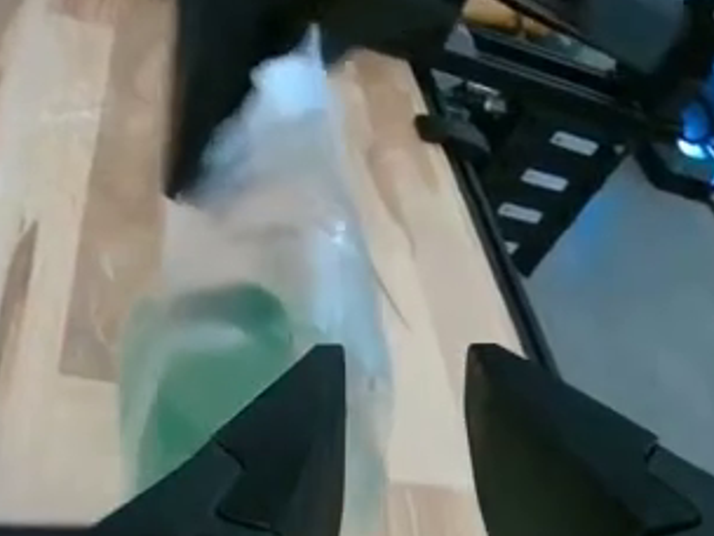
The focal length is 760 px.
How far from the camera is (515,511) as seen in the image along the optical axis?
8.4cm

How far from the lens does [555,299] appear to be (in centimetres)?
182.4

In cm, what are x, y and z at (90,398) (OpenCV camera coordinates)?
(-9.8, 4.8, 27.6)

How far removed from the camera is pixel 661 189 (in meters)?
2.549

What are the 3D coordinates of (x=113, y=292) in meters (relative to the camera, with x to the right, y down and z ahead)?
(-0.103, 0.010, 0.316)

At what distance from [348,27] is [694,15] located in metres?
0.563

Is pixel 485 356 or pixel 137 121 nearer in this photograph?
pixel 485 356

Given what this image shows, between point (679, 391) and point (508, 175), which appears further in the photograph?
point (679, 391)

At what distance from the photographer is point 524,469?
0.262 ft

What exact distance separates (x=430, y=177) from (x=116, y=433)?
0.285 metres

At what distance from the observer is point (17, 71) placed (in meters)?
0.396

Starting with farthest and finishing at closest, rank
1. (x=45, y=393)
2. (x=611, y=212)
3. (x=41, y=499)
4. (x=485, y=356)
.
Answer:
(x=611, y=212), (x=45, y=393), (x=41, y=499), (x=485, y=356)

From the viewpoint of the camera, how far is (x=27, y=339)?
282mm

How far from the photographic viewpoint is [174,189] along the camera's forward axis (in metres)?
0.185

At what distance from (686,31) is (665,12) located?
517 millimetres

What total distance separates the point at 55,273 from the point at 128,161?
92 millimetres

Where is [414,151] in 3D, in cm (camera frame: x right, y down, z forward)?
(3.8, -7.8, 51.0)

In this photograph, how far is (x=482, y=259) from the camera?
0.449m

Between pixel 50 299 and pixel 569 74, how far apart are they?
1.708ft

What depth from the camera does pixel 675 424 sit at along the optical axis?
1661mm

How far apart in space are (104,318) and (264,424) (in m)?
0.246

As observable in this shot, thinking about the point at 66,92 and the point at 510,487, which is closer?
the point at 510,487

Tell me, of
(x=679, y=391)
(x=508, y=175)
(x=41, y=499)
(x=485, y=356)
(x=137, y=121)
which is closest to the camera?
(x=485, y=356)
